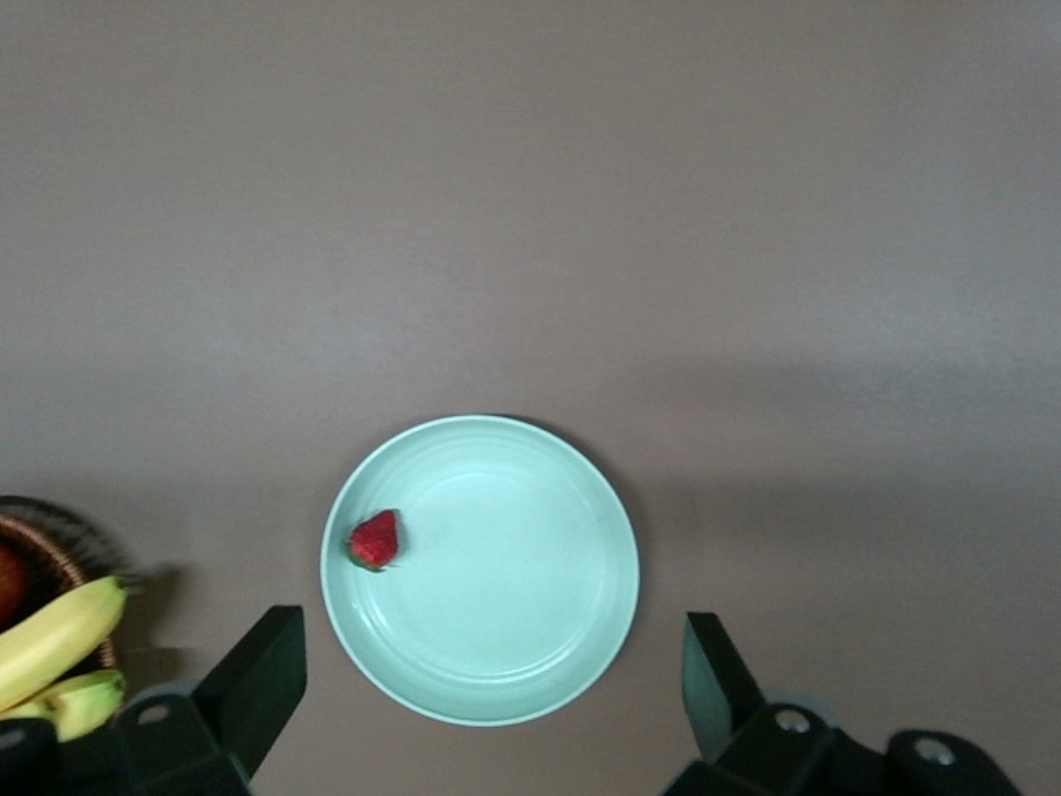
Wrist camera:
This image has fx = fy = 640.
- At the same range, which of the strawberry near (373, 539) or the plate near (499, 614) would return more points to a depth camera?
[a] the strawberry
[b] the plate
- b
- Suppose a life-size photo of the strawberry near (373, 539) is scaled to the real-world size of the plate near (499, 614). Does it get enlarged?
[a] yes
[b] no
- a
